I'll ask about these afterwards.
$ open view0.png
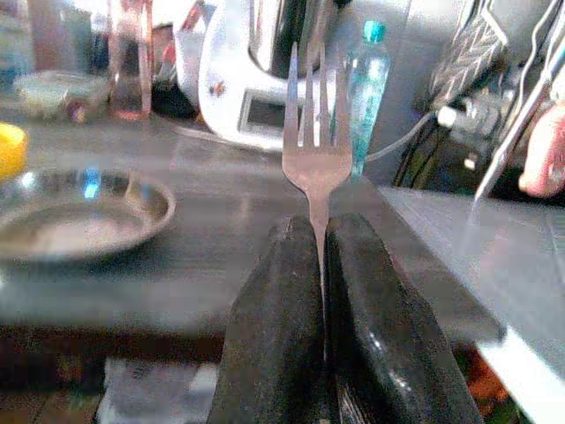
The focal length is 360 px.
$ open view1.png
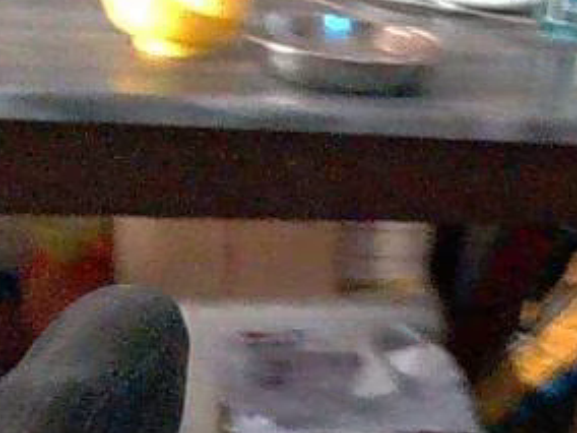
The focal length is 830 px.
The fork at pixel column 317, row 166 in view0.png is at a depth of 12.3 cm.
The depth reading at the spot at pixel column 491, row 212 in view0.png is 57.5 cm.
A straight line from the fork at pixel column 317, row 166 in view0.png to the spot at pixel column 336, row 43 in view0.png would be 64.5 cm long.
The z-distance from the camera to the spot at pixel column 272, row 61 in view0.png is 64.8 cm.
